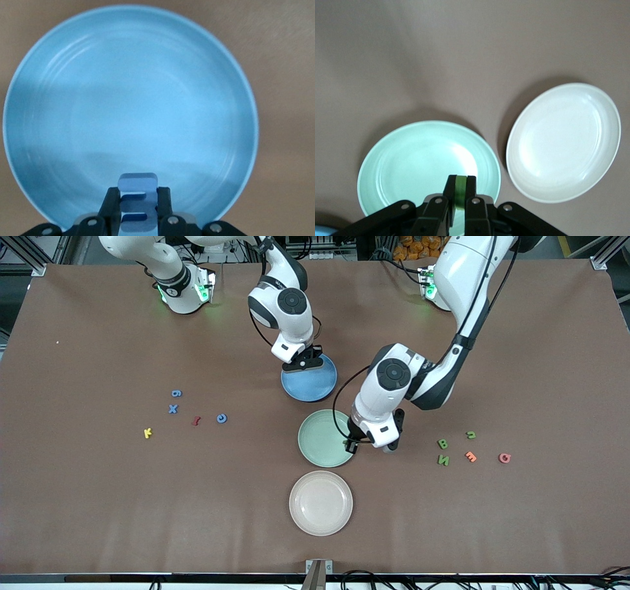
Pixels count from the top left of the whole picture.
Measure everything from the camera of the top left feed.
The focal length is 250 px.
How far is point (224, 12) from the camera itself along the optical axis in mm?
201

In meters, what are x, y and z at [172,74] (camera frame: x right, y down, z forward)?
(0.012, -0.035, 0.202)

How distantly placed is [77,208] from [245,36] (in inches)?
8.21

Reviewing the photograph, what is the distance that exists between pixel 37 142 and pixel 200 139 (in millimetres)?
140

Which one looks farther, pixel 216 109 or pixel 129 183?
pixel 216 109

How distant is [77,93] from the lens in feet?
0.689

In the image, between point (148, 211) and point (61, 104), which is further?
point (61, 104)

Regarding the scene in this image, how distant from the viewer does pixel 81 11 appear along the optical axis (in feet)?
0.662

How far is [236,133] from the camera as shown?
205 millimetres

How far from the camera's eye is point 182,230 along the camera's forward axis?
0.111 meters

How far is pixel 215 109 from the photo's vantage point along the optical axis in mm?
205

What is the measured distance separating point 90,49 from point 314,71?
7.40 inches

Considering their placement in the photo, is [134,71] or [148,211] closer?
[148,211]

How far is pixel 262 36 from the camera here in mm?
204

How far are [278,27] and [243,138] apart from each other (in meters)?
0.096

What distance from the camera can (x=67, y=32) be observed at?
0.612 feet

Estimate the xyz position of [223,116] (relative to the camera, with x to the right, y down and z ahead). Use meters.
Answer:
(0.053, -0.002, 0.205)

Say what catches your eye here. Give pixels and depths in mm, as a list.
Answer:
- blue letter (138, 202): 147 mm
